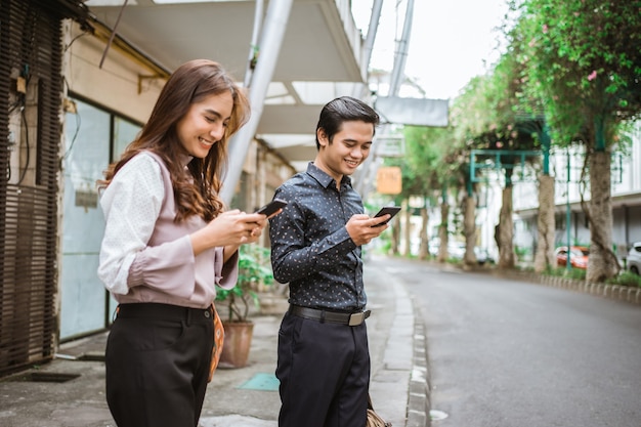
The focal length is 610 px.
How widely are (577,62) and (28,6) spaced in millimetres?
11804

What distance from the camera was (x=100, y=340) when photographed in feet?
23.9

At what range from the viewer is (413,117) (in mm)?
11242

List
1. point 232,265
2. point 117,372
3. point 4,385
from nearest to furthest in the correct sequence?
point 117,372 → point 232,265 → point 4,385

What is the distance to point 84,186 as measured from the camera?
290 inches

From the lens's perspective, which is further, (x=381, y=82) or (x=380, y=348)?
(x=381, y=82)

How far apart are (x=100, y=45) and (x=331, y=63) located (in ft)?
10.2

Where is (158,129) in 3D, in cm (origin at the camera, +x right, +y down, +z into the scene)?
(-49, -25, 184)

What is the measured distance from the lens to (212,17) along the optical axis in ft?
23.4

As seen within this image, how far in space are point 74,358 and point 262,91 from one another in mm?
3258

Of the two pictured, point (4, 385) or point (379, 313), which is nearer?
point (4, 385)

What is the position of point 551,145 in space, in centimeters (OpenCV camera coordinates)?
(816, -239, 2156)

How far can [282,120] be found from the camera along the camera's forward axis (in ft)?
42.3

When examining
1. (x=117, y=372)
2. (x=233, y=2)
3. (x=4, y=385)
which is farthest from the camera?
(x=233, y=2)

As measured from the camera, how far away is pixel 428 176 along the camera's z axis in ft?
108

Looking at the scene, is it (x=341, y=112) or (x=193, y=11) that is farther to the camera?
(x=193, y=11)

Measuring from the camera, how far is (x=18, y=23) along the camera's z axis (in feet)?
17.4

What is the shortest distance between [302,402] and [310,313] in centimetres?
33

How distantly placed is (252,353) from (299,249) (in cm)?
493

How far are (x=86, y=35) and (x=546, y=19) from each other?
385 inches

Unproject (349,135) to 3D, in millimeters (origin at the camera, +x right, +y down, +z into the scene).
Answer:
(117, -311, 2438)

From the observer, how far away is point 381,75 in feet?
57.7

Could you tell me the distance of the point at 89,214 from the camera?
754 cm
